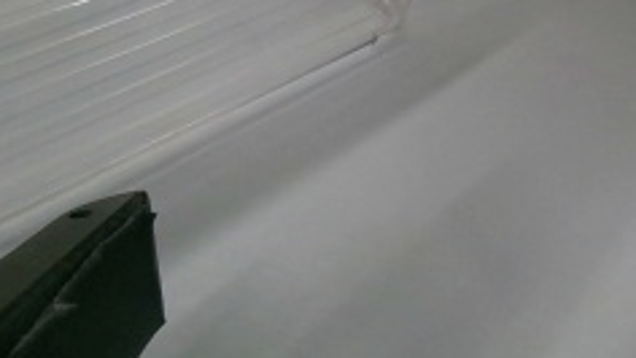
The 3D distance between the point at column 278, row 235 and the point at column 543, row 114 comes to 8.4 centimeters.
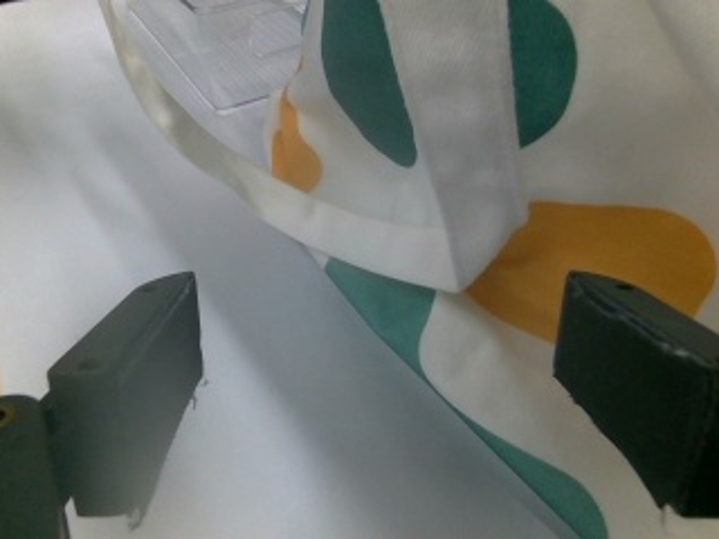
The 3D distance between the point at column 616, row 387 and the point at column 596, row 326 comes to 1.1 centimeters.
